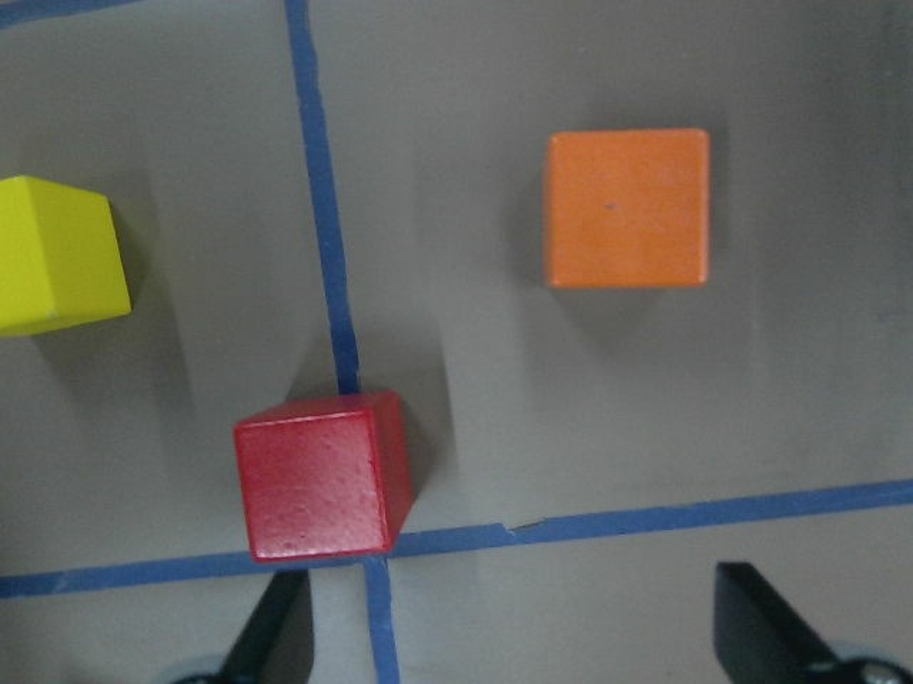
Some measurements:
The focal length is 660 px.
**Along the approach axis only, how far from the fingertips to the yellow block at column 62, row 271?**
Around 8.2 cm

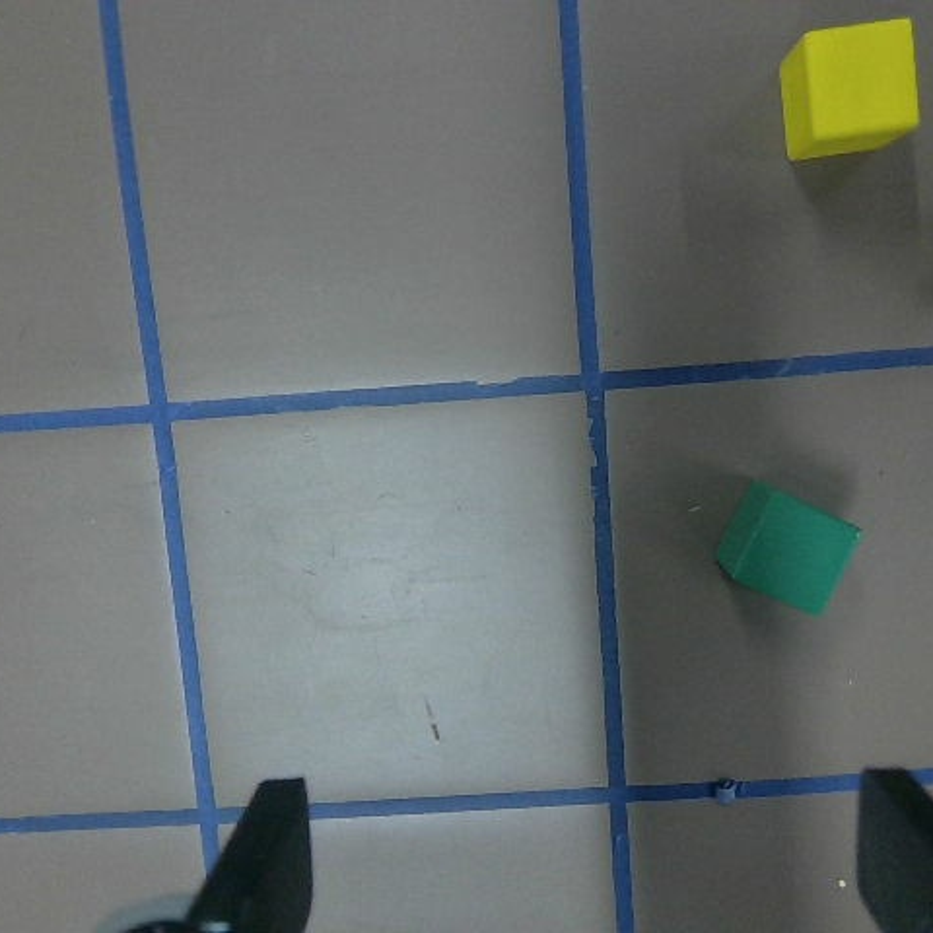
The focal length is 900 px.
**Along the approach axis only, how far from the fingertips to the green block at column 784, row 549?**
Around 29.0 cm

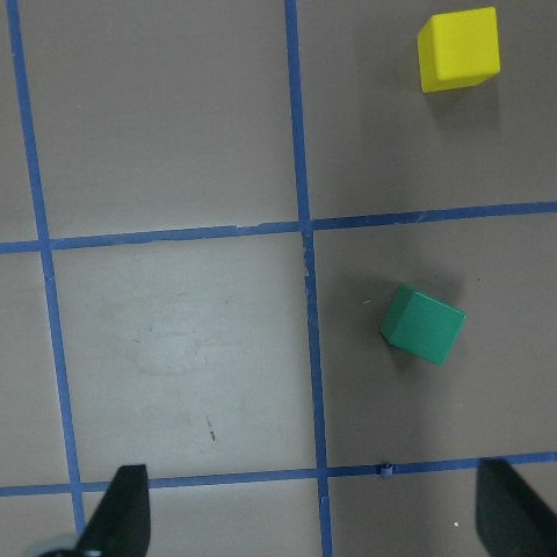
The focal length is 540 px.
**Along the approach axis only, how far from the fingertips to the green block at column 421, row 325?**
Around 28.9 cm

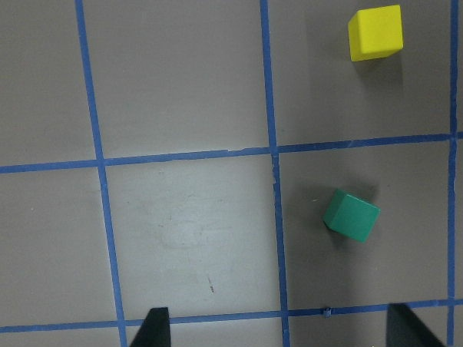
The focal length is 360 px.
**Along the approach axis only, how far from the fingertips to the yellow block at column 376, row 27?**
Around 28.2 cm

